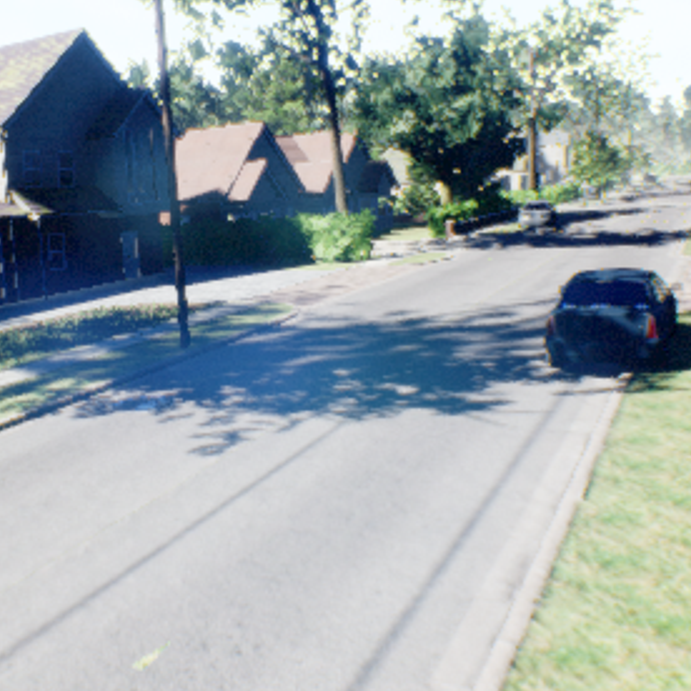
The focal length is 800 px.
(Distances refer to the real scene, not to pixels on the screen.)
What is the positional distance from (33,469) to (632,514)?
7463mm

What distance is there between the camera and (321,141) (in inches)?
2418

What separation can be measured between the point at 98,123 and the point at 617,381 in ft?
87.8

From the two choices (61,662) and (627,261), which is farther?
(627,261)

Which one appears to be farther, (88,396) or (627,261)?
(627,261)

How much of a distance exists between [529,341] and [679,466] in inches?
319

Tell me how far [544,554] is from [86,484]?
563cm

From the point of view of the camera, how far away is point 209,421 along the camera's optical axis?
12971mm

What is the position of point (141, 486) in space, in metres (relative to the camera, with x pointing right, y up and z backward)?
(-2.65, -1.78, -10.19)

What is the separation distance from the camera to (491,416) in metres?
12.9

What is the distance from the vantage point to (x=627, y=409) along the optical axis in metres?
12.7

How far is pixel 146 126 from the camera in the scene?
35691mm

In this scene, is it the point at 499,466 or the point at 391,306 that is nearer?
the point at 499,466

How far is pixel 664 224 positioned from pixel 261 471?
146ft

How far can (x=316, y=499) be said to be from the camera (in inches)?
383

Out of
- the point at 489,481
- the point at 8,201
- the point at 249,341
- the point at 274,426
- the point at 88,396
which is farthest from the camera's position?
the point at 8,201

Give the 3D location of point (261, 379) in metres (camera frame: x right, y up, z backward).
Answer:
(-1.72, -0.61, -15.73)

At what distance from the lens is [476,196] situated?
6553 cm

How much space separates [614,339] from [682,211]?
166 feet

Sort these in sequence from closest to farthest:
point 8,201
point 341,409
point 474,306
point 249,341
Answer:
point 341,409
point 249,341
point 474,306
point 8,201

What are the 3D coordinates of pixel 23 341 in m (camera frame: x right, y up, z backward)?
(-8.78, 0.11, -20.77)

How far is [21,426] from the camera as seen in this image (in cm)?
1306

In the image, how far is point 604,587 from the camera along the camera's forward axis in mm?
7492
